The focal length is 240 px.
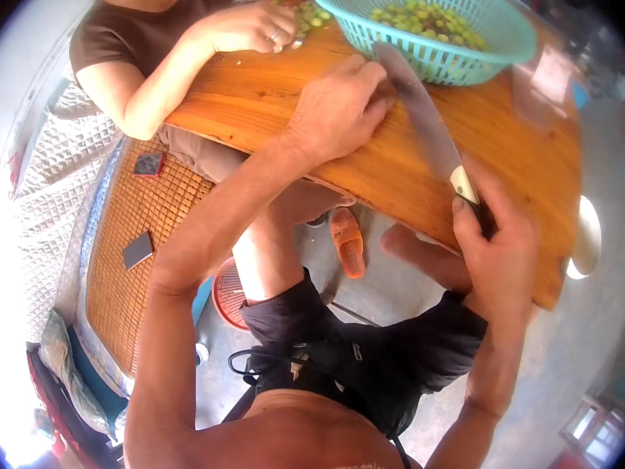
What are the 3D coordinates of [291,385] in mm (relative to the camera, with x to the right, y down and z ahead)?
(-37, 268, 367)

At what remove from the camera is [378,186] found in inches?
9.46

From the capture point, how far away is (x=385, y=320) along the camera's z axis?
84.7cm

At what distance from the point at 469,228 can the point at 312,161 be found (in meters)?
0.155

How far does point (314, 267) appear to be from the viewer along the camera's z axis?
36.58 inches

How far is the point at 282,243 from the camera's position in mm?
391

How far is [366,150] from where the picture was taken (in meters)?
0.246

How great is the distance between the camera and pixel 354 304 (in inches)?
34.38

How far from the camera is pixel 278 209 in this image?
15.15 inches

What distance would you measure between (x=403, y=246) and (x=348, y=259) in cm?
32.3

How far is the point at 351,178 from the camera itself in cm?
24.8

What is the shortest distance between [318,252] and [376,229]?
0.238m

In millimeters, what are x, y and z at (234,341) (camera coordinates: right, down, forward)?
(-354, 483, 966)

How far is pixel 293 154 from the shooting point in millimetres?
216

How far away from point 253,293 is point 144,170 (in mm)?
1040

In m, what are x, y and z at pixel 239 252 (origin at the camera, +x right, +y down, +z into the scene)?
(-0.117, 0.028, 0.372)
